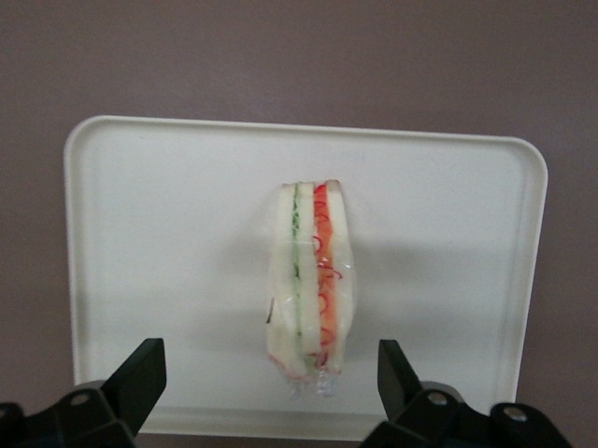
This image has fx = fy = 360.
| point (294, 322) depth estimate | 22.7 centimetres |
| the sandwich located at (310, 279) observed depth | 23.4 centimetres |
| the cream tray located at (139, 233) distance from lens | 29.7 centimetres |
